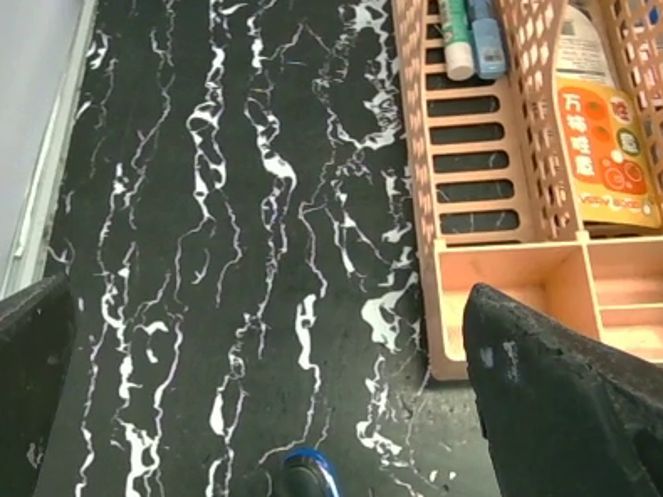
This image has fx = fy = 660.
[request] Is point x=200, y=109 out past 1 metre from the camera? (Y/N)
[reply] N
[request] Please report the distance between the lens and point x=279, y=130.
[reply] approximately 0.52 metres
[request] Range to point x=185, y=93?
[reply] approximately 0.53 metres
